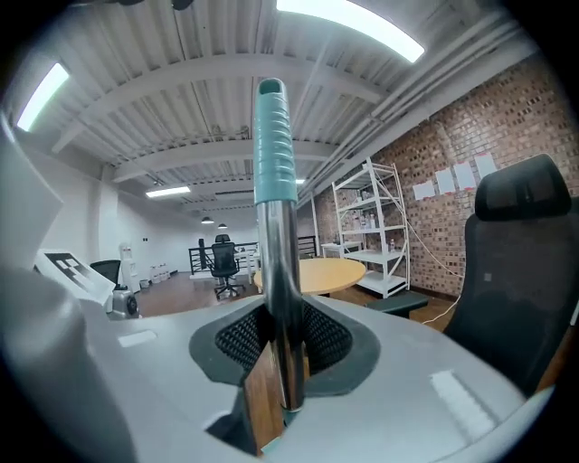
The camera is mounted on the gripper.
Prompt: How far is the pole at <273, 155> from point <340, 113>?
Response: About 2.84 m

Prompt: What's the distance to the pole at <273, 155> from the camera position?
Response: About 0.08 m

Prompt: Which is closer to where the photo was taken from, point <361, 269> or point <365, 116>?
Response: Point <361, 269>

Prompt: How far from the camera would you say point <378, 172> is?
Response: About 1.82 m

